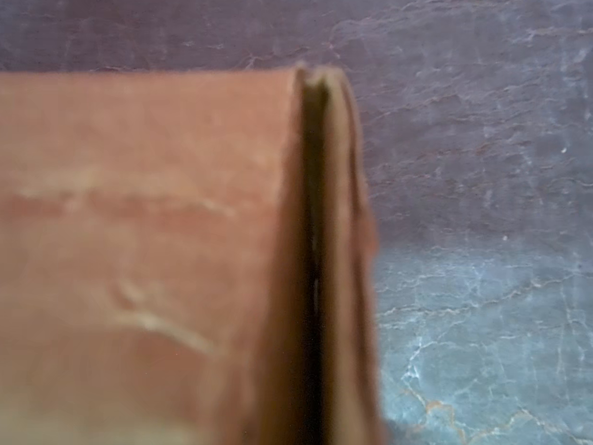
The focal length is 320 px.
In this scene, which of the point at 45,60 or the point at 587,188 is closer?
the point at 587,188

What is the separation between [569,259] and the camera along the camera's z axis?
18.1 centimetres

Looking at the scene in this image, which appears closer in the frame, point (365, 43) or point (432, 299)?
point (432, 299)

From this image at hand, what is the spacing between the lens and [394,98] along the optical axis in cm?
20.7

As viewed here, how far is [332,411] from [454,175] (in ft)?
0.492

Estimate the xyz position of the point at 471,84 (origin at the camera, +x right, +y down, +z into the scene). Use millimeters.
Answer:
(111, -81, 202)

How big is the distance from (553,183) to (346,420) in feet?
0.588

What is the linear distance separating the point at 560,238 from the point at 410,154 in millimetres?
99

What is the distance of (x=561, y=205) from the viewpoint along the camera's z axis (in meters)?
0.185

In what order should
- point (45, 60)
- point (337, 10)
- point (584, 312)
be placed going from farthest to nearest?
1. point (45, 60)
2. point (337, 10)
3. point (584, 312)

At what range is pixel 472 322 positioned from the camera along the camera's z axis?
183mm

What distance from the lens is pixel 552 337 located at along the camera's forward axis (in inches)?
6.94

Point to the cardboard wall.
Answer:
(73, 280)

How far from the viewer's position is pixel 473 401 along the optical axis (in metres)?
0.177

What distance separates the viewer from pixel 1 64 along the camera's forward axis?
0.246 meters

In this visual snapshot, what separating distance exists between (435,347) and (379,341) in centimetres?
3.3

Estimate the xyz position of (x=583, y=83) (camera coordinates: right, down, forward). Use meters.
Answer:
(0.178, -0.080, 0.193)

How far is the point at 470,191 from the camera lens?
0.193 metres
